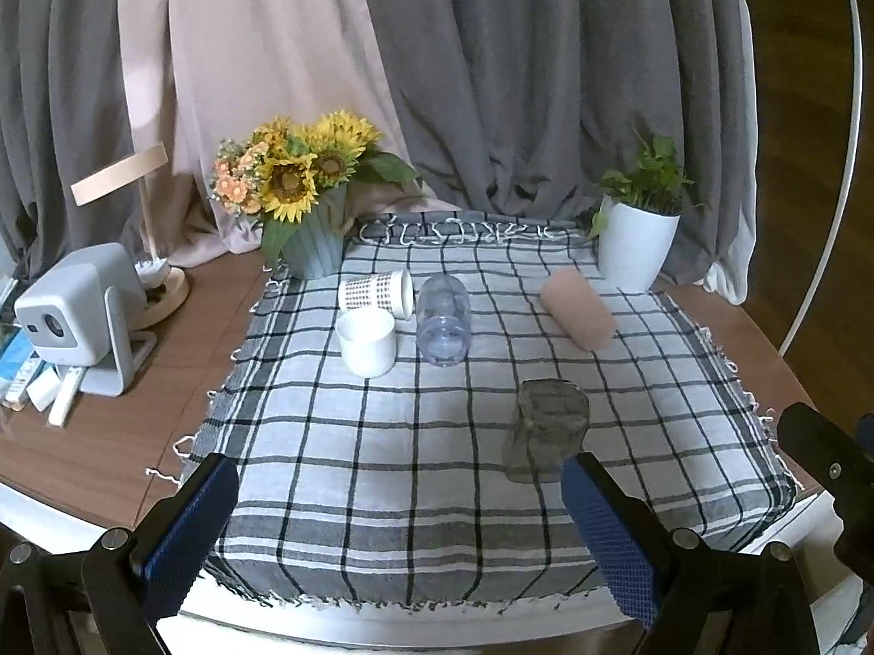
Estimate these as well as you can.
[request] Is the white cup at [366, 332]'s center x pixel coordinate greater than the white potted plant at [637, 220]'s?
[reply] No.
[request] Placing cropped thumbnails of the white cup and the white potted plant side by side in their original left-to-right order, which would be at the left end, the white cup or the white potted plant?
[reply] The white cup.
